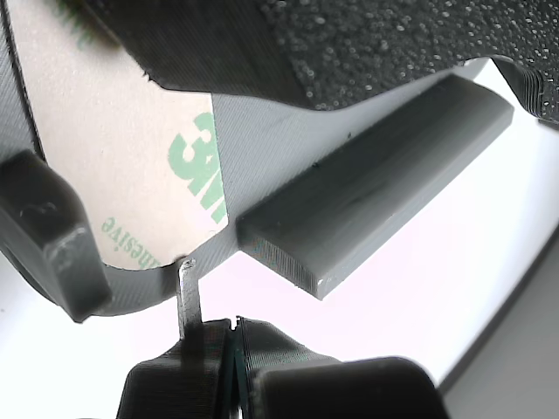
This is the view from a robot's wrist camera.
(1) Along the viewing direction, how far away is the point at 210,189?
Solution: 0.108 m
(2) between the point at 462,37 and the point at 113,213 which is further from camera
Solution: The point at 113,213
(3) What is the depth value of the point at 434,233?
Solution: 0.377 m
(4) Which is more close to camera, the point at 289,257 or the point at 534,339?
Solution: The point at 289,257
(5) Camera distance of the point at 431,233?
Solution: 0.370 m
